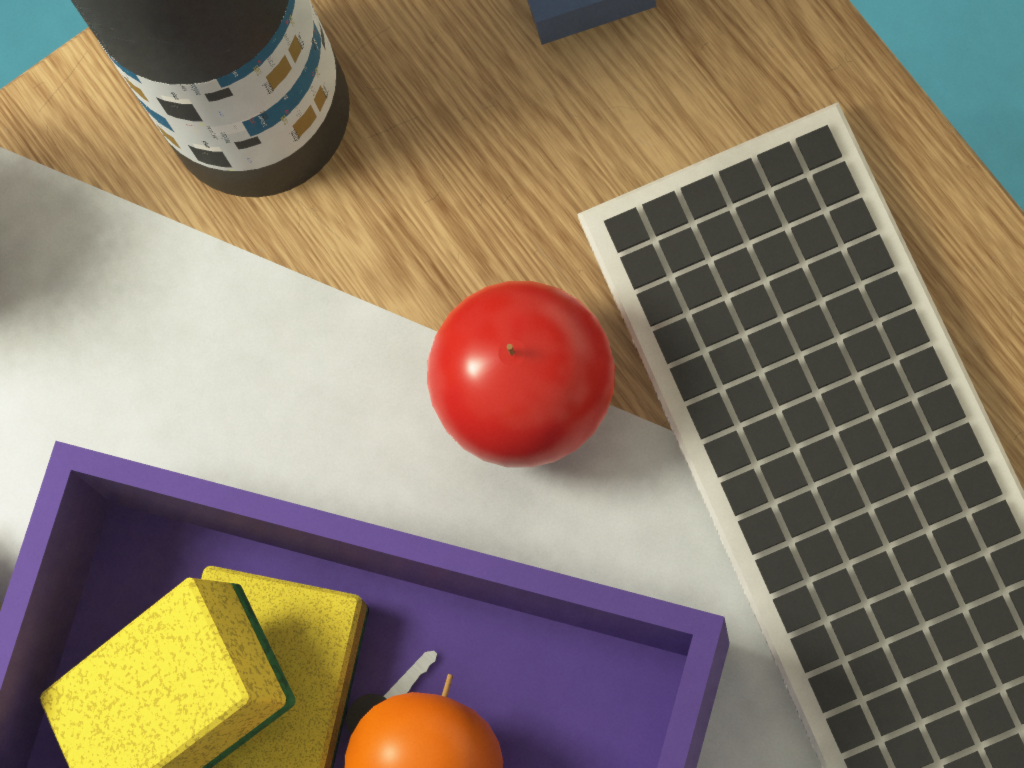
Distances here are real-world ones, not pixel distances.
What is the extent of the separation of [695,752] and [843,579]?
0.102 metres

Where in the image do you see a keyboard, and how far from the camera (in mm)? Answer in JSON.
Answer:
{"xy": [832, 444], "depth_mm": 1253}

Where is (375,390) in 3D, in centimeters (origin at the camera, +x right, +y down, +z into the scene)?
(-6.3, 0.3, 129.8)

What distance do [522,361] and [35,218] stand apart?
10.56 inches

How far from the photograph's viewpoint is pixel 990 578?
123.2 centimetres

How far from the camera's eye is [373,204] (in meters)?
1.321

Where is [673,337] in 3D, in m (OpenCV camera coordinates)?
(0.073, -0.021, 1.272)

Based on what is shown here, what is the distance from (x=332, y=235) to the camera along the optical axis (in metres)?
1.320

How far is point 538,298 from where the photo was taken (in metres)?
1.230

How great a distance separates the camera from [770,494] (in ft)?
4.113

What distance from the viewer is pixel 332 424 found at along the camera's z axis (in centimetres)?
129.7

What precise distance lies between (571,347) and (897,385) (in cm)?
15.1

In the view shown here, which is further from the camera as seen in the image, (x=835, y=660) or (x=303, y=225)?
(x=303, y=225)

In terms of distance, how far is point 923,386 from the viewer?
1.255m

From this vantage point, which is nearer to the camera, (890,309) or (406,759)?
(406,759)

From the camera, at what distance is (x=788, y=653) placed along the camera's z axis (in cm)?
123.6

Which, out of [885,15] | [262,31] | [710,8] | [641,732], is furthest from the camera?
[885,15]

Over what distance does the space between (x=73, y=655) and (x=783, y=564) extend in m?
0.323
